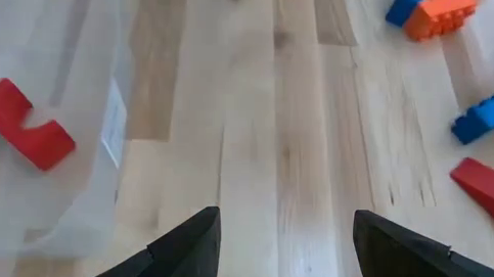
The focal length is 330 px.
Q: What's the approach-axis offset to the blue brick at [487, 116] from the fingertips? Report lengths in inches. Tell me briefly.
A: It's 6.8 in.
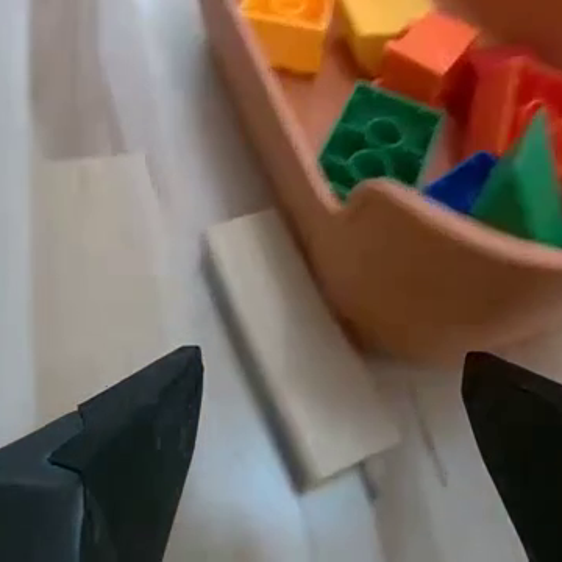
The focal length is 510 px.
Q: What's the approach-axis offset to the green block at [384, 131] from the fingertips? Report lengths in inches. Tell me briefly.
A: It's 3.0 in.
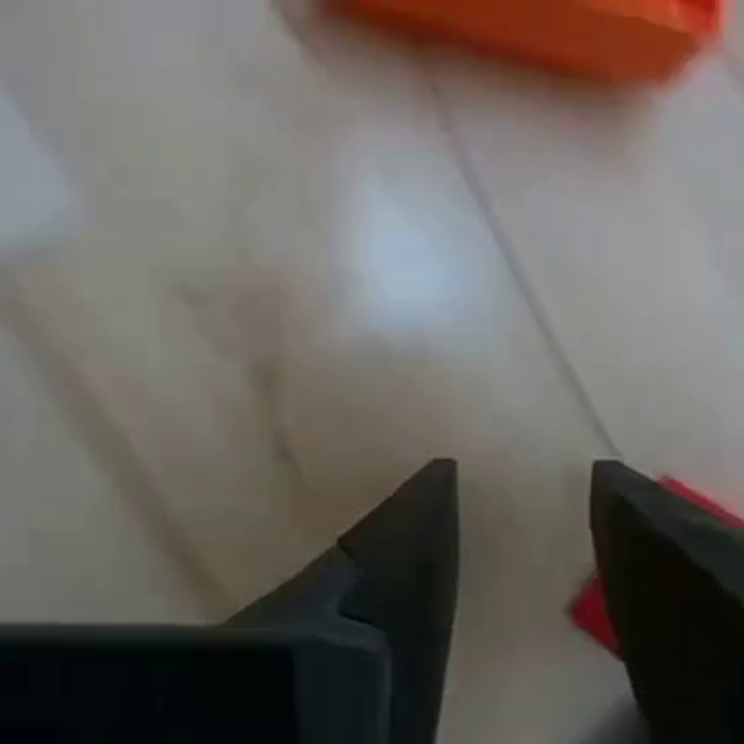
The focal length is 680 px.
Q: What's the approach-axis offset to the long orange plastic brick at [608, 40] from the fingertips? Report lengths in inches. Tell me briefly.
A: It's 0.9 in.
